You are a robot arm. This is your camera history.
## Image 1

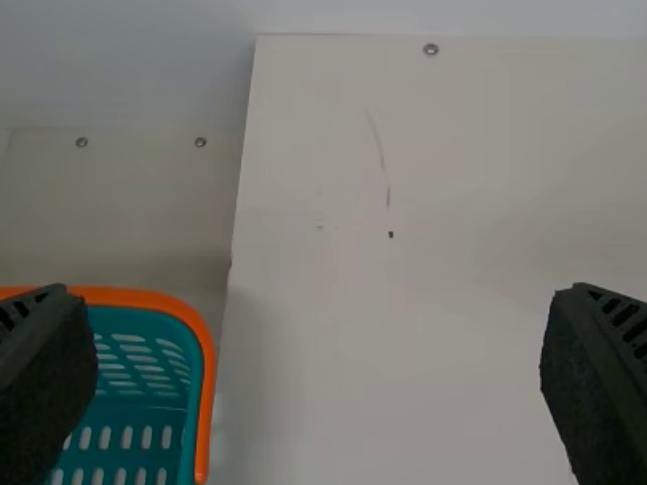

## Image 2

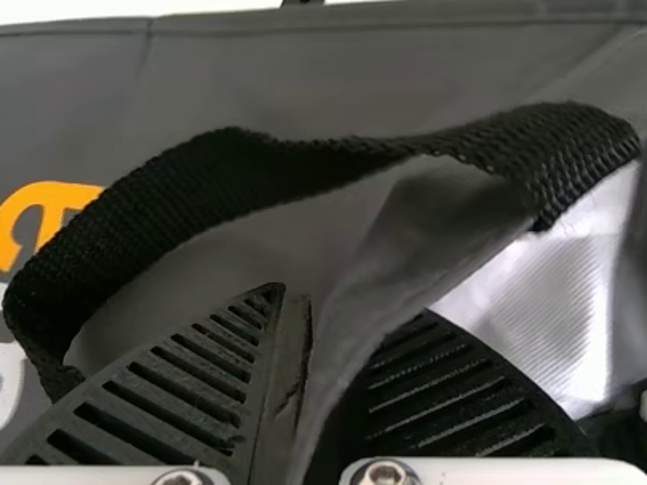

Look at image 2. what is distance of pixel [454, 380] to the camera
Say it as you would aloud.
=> nine centimetres
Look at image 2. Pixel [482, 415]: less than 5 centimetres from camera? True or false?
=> false
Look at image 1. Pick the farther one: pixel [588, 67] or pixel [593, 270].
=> pixel [588, 67]
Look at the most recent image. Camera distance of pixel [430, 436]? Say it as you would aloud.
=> nine centimetres
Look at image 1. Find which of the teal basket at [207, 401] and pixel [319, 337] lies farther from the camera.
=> pixel [319, 337]
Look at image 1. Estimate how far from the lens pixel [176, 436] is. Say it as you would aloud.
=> fifty-six centimetres
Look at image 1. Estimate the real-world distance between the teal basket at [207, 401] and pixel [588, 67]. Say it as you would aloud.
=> forty-six centimetres
